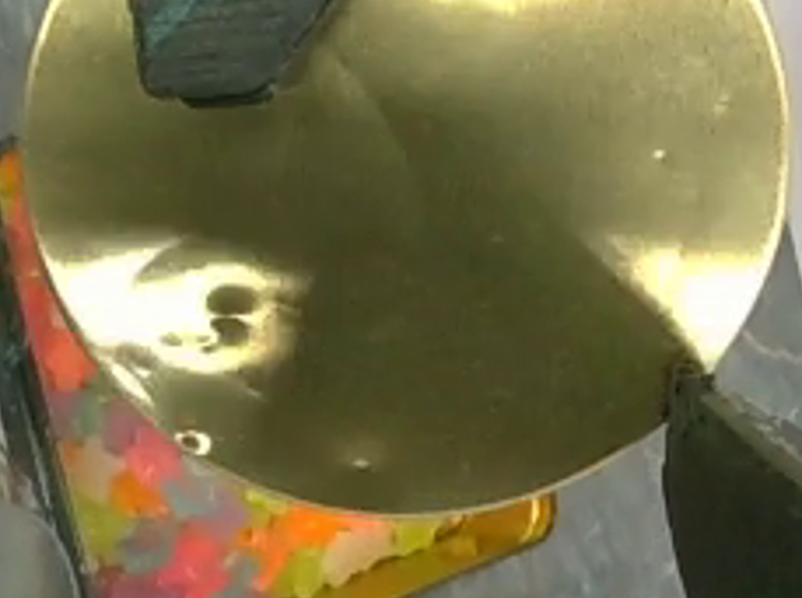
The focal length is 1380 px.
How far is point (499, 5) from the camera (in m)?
0.14
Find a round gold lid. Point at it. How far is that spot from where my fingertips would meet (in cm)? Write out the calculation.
Where the fingertips would meet: pixel (270, 415), depth ~ 14.9 cm
Round gold lid: pixel (422, 281), depth ~ 14.6 cm
Forward = object depth - fingertip depth = 14.6 - 14.9 = -0.3 cm
Right of the fingertips ~ 1.6 cm
Down from the fingertips ~ -1.5 cm
Total distance = sqrt(forward**2 + right**2 + down**2) = sqrt((-0.3)**2 + 1.6**2 + (-1.5)**2) = 2.2 cm
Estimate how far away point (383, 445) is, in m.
0.15
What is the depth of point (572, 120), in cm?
14.0
